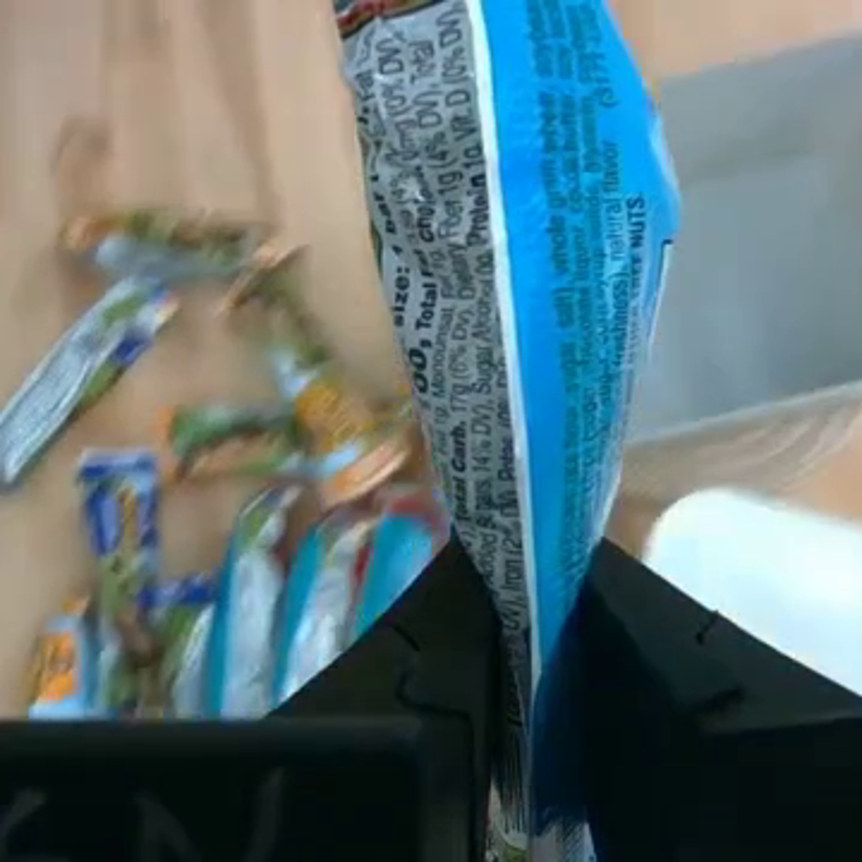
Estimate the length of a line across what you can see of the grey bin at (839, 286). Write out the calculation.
Physical size ~ 16.7 cm
Edges: (744, 62), (833, 444)
Size in the image = sqrt((833 - 744)**2 + (444 - 62)**2) = 392 px
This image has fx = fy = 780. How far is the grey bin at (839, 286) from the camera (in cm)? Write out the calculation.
Distance from the camera = focal length * physical size / size in the image = 780 * 16.7 / 392 = 33.2 cm
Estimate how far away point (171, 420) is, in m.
0.371
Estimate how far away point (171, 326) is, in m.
0.408
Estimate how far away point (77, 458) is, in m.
0.394
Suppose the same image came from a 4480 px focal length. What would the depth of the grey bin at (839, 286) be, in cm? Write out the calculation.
Distance from the camera = focal length * physical size / size in the image = 4480 * 16.7 / 392 = 190.9 cm
